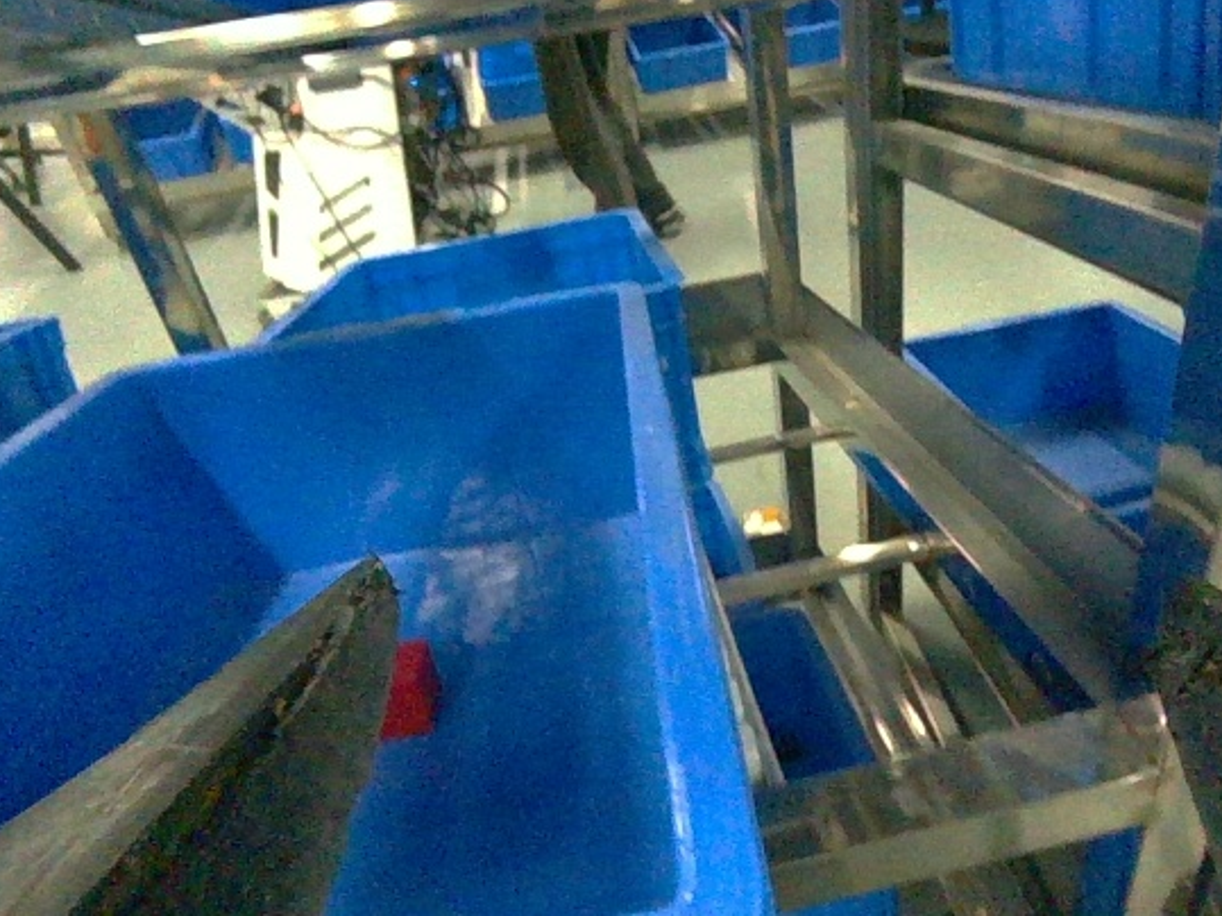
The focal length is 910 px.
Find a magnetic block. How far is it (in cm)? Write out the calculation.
Pixel: (416, 688)
Endpoints: (406, 737), (425, 639)
Apparent size = √((425 - 406)² + (737 - 639)²) = 100 px
True size ≈ 5.1 cm
Depth = focal length × true size / apparent size = 910 × 5.1 / 100 = 46.4 cm
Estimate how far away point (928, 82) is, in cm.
91.6
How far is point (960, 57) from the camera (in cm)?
102.0
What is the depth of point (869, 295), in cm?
104.1
